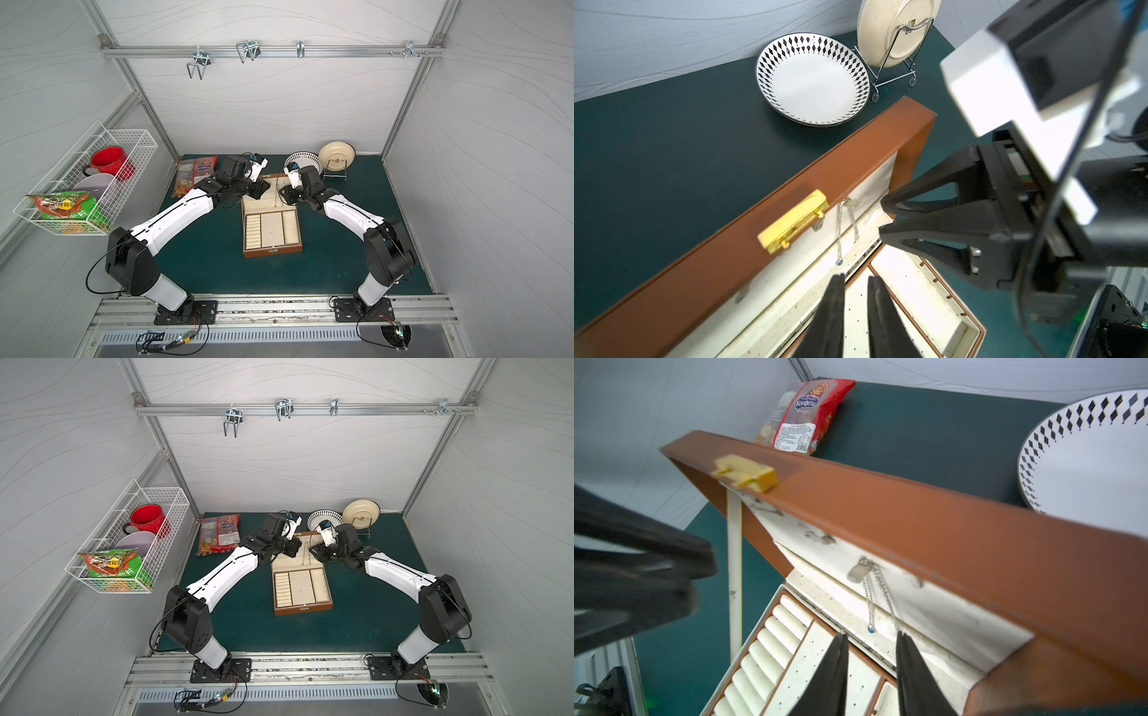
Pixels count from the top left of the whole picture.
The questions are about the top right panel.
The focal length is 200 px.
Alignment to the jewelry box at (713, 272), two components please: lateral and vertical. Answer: 6.0 cm left; 1.5 cm up
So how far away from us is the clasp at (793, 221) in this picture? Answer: 9.0 cm
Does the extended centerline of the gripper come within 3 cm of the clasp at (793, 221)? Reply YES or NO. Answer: NO
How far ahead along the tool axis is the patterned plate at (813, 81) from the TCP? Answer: 37.6 cm
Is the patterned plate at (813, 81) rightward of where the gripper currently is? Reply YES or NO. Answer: NO
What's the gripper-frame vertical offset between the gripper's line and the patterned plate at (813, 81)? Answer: 6.0 cm up
